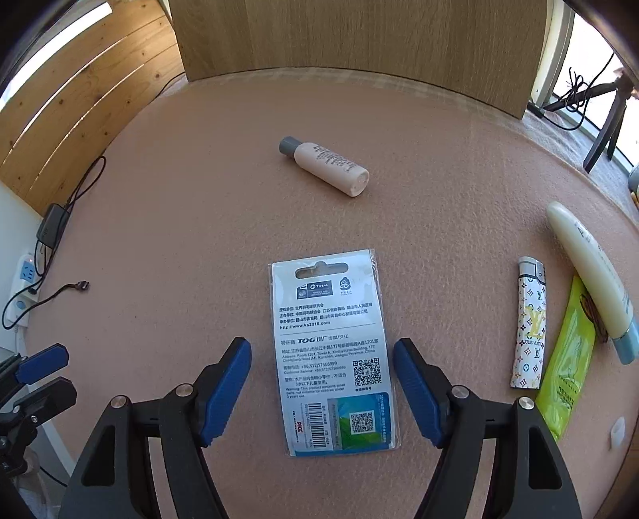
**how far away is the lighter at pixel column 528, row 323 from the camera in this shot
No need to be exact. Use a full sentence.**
The camera sees the lighter at pixel column 528, row 323 at a depth of 102 mm.

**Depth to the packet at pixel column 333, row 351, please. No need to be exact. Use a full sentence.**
As far as I can tell, the packet at pixel column 333, row 351 is 117 mm from the camera.

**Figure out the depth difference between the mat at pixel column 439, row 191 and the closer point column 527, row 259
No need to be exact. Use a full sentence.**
The front-to-back separation from point column 527, row 259 back to the mat at pixel column 439, row 191 is 35 mm.

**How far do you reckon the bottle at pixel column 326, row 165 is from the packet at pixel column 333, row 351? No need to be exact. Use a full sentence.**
As the crow flies, the bottle at pixel column 326, row 165 to the packet at pixel column 333, row 351 is 116 mm.

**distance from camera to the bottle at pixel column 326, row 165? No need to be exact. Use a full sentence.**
From the lens, the bottle at pixel column 326, row 165 is about 151 mm away.

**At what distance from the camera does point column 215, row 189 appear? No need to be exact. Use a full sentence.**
Point column 215, row 189 appears at a camera distance of 177 mm.

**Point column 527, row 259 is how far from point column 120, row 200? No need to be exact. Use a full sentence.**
The real-world distance between point column 120, row 200 and point column 527, row 259 is approximately 378 mm.

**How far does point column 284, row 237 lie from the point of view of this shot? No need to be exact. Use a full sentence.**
From the viewpoint of this photo, point column 284, row 237 is 151 mm away.

